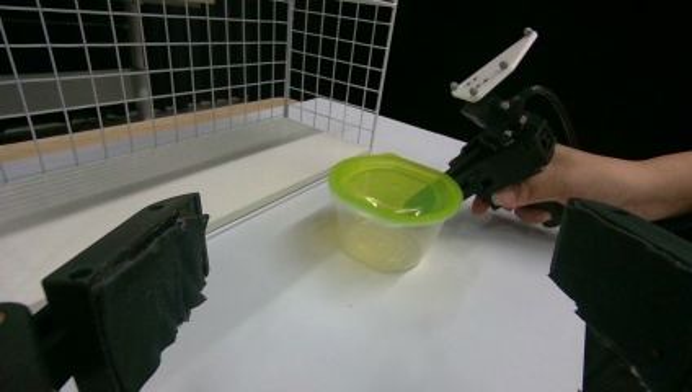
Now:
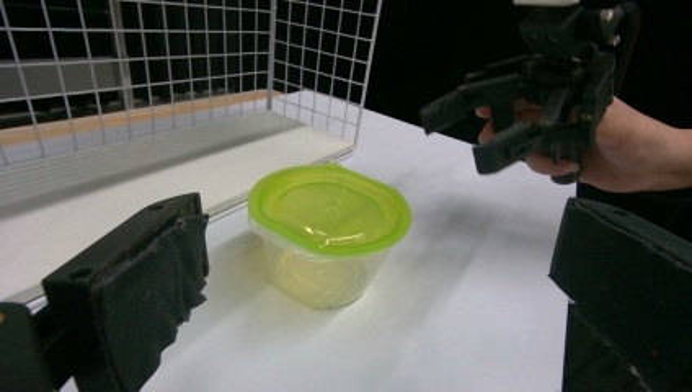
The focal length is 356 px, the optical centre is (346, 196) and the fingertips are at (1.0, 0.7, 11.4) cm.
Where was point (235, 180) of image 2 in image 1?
[256, 185]
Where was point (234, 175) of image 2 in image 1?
[254, 180]
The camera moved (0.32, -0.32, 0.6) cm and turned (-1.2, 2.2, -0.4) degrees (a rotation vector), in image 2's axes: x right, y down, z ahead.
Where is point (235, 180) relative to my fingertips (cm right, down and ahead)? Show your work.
In image 1: (256, 185)
Lens distortion: small
With the camera's turn undone = (256, 185) rotated by (1.2, -2.2, 0.4) degrees = (241, 177)
Shift in x = 241 - 235 = 6 px, too small to triangulate
Depth by eye ≈ 33.5 cm
Right of the camera = (x - centre x) × depth / focal length = (235 - 346) × 33.5 / 356 = -10.4 cm
Down from the camera = (y - centre y) × depth / focal length = (180 - 196) × 33.5 / 356 = -1.5 cm
From the fingertips = (right, down, depth) - fingertips = (-10.4, -1.5, 33.5) - (1.0, 0.7, 11.4) = (-11.4, -2.2, 22.1) cm
Between the fingers? no
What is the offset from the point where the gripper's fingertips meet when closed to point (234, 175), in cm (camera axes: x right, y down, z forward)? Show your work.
In image 1: (254, 180)
Lens distortion: small
With the camera's turn undone = (254, 180) rotated by (1.2, -2.2, 0.4) degrees = (239, 172)
Shift in x = 239 - 234 = 5 px, too small to triangulate
Depth by eye ≈ 34.2 cm
Right of the camera = (x - centre x) × depth / focal length = (234 - 346) × 34.2 / 356 = -10.8 cm
Down from the camera = (y - centre y) × depth / focal length = (175 - 196) × 34.2 / 356 = -2.0 cm
From the fingertips = (right, down, depth) - fingertips = (-10.8, -2.0, 34.2) - (1.0, 0.7, 11.4) = (-11.8, -2.7, 22.8) cm
Between the fingers? no
